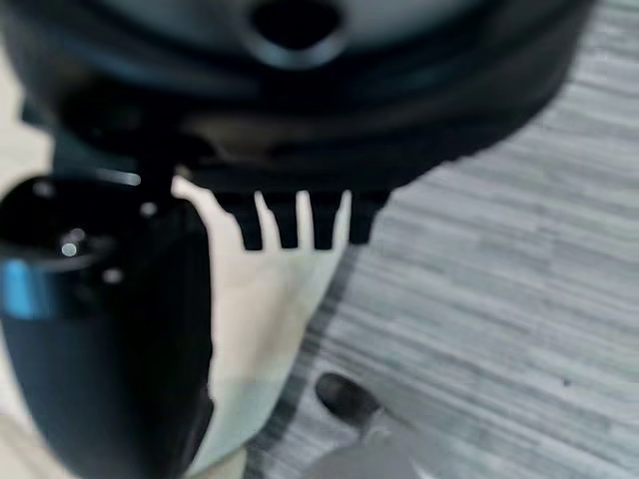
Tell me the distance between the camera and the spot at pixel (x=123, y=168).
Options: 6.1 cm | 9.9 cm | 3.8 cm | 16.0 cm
6.1 cm
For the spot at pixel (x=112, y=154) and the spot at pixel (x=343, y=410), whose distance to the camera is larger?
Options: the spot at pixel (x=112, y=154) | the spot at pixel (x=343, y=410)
the spot at pixel (x=343, y=410)
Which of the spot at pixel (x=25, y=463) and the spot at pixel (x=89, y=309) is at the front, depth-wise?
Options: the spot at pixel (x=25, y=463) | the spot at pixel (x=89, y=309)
the spot at pixel (x=89, y=309)
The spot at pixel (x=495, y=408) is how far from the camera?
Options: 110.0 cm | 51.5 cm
51.5 cm
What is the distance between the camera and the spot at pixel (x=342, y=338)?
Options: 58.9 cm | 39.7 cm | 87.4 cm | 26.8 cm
58.9 cm
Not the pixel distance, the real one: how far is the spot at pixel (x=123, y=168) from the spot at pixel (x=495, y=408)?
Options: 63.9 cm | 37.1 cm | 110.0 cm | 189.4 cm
63.9 cm
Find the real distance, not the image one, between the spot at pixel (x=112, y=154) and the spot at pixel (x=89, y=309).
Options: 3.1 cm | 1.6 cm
3.1 cm
